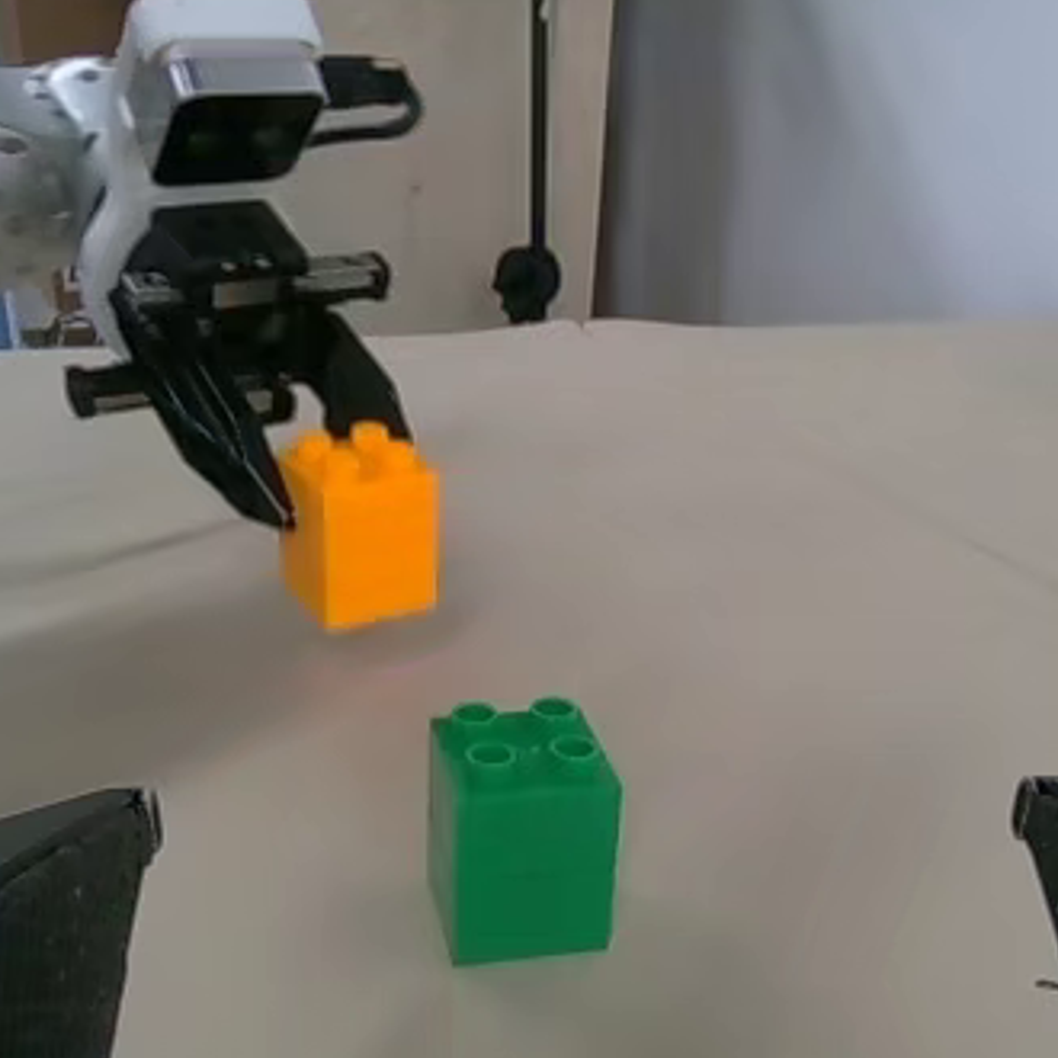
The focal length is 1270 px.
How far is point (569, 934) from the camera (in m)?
0.247
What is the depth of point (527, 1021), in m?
0.236
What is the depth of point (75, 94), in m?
0.357
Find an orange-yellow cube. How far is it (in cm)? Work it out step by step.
Pixel: (367, 492)
Endpoints: (360, 424), (360, 623)
Span in pixels = 623 - 424 = 199 px
Actual span ~ 5.3 cm
Depth = focal length * actual span / span in pixels = 1270 * 5.3 / 199 = 33.8 cm
